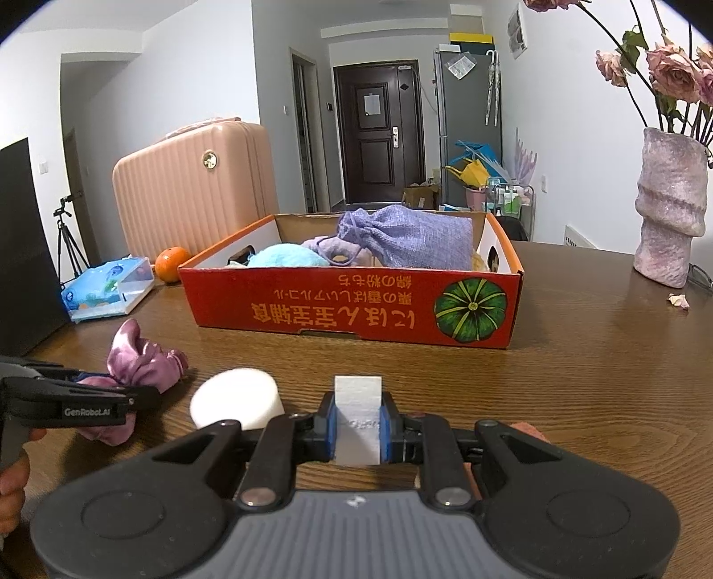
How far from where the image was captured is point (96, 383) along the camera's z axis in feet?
0.62

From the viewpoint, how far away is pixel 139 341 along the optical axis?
9.24 inches

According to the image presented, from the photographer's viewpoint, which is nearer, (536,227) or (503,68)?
(536,227)

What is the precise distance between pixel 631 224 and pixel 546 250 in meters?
0.57

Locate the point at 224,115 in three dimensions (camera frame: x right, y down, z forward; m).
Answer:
(-1.136, -1.764, 2.275)

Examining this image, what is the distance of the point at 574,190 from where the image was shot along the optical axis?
1.10m

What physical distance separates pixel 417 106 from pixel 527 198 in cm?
305.0

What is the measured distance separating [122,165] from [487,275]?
624mm

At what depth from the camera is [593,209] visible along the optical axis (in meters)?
0.95

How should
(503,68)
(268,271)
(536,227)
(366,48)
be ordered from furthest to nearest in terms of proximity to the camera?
(366,48)
(503,68)
(536,227)
(268,271)

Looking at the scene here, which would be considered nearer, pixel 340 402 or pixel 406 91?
pixel 340 402

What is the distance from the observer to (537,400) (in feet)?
0.69

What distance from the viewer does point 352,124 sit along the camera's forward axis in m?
4.06

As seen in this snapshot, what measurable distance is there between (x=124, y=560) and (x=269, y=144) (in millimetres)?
620

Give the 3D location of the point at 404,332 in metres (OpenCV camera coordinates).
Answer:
(0.040, 0.010, 0.280)

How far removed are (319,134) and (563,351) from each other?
13.219 ft

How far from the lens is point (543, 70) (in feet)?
3.69

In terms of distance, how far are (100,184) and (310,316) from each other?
4267 mm

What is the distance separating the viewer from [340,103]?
12.856 feet

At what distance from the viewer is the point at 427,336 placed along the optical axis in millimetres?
275

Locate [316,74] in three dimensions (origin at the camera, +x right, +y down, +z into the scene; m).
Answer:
(-0.503, -3.044, 3.225)

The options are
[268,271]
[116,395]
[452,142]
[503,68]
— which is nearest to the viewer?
[116,395]

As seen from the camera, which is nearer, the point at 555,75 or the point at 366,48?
the point at 555,75
